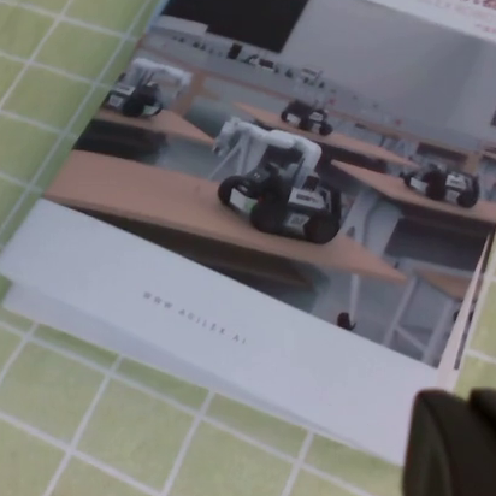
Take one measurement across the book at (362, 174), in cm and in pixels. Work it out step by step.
Actual size ≈ 21.8 cm
Edges: (119, 78), (495, 227)
Apparent size = √((495 − 119)² + (227 − 78)²) = 404 px
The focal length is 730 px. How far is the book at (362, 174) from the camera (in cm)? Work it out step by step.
Distance = focal length × actual size ÷ apparent size = 730 × 21.8 ÷ 404 = 39.4 cm
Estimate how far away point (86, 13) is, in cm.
45.6
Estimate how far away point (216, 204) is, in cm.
37.8
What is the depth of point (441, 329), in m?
0.339
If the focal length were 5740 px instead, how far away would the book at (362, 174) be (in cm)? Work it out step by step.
Distance = focal length × actual size ÷ apparent size = 5740 × 21.8 ÷ 404 = 309.7 cm
